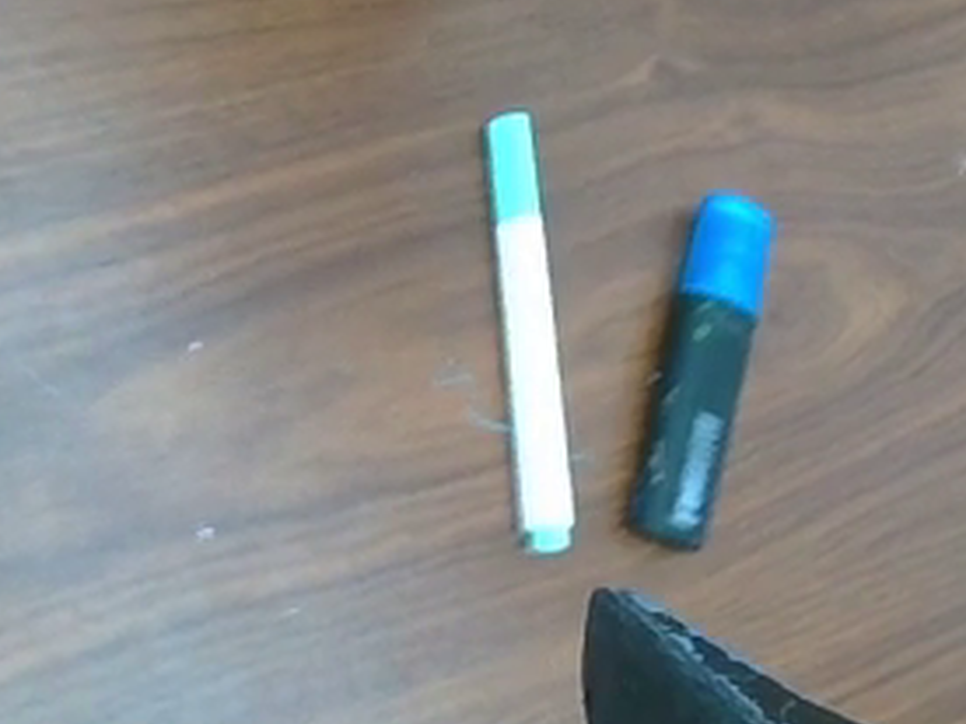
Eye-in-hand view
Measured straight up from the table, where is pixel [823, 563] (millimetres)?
It's 0 millimeters up.

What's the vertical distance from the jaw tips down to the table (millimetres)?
I'd estimate 177 millimeters.

